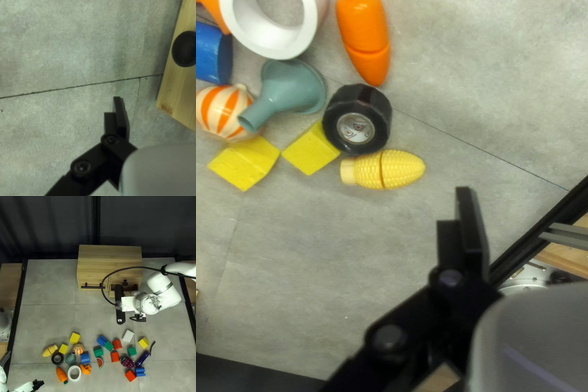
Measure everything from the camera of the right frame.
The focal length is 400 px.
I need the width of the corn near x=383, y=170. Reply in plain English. That'd be about 1.4 inches.
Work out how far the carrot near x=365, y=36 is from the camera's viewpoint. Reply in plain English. Roughly 11.0 inches.
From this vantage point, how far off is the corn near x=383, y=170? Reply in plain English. I'd say 14.3 inches.
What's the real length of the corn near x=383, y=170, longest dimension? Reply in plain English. Around 3.1 inches, longest side.
